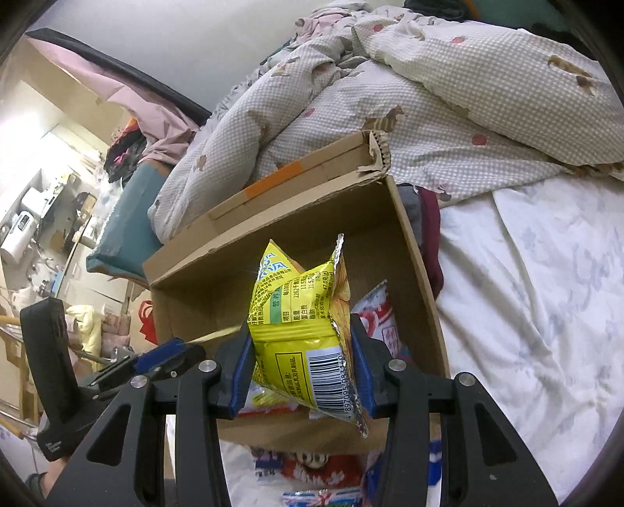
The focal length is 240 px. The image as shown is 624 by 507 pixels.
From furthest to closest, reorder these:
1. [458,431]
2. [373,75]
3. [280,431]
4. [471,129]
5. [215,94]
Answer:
[215,94], [373,75], [471,129], [280,431], [458,431]

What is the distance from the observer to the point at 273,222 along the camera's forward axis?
0.579ft

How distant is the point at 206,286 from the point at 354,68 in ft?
1.81

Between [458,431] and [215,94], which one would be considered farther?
[215,94]

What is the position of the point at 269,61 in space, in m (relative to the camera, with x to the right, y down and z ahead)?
(-0.157, -0.948, 0.851)

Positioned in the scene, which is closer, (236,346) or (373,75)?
(236,346)

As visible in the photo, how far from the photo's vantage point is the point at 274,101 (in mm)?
360

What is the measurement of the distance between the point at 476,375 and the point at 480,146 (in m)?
0.27

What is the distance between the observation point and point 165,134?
773mm

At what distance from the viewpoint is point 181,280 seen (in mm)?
256

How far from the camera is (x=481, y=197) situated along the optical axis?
0.720ft

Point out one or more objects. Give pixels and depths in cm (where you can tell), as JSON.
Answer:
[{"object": "yellow snack packet", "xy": [296, 312], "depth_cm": 9.9}, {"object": "red-and-white packet", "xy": [378, 316], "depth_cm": 19.3}, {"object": "open cardboard box", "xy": [413, 273]}, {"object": "rumpled checked quilt", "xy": [449, 98], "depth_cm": 22.5}]

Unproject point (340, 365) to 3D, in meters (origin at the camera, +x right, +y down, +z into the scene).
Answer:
(0.015, 0.042, 0.089)

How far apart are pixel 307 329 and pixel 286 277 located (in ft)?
0.10

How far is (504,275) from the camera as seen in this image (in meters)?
0.17

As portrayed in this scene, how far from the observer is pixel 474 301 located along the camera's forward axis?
190 millimetres

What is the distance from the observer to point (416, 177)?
286 mm

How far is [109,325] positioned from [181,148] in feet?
6.23
